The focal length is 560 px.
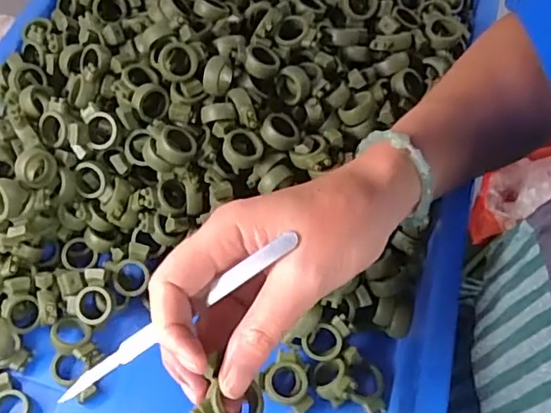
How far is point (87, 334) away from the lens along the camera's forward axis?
14.71 inches

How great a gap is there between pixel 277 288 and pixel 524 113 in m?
0.193

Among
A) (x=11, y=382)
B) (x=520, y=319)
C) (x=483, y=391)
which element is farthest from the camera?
(x=11, y=382)

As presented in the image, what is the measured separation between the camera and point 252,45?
15.71 inches

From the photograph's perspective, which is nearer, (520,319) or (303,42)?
(520,319)

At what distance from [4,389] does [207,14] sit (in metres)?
0.300

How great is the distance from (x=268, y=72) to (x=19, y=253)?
0.216 metres

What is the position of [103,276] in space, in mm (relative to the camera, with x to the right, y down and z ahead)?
(-119, 48, 379)

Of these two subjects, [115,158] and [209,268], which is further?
[115,158]

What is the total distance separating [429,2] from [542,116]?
0.164 m

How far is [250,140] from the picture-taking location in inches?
15.17

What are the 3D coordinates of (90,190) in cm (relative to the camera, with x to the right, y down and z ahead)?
(-13.4, -1.2, 40.0)

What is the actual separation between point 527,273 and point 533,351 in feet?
0.122

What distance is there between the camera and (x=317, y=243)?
0.260 m

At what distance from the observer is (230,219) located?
0.874 feet

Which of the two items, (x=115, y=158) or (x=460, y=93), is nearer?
(x=460, y=93)

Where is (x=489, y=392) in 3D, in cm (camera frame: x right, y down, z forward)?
(11.4, 9.9, 30.6)

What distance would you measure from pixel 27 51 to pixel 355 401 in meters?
0.350

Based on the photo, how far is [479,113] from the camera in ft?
1.074

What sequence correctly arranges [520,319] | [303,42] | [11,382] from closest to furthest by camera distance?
[520,319], [11,382], [303,42]

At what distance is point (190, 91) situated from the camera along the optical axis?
0.388 metres

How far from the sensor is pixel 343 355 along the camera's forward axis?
37.2cm

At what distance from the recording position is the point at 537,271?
0.273 meters
